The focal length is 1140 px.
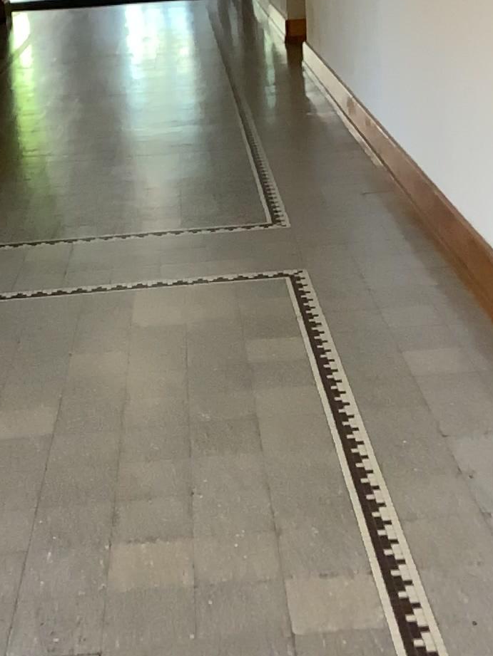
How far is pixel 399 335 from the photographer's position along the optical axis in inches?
153

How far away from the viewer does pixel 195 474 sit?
3.07 meters

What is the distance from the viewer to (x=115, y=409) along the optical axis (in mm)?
3457

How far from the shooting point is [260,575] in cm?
264

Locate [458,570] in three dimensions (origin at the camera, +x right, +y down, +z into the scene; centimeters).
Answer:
(47, 53, 261)

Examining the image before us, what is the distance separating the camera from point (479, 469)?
301cm

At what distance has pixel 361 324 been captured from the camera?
399 cm

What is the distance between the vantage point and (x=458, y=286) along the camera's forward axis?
4311mm

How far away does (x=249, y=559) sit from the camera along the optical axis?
270 cm

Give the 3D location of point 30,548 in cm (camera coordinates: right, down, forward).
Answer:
(-52, 53, 278)

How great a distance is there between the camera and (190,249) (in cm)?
482
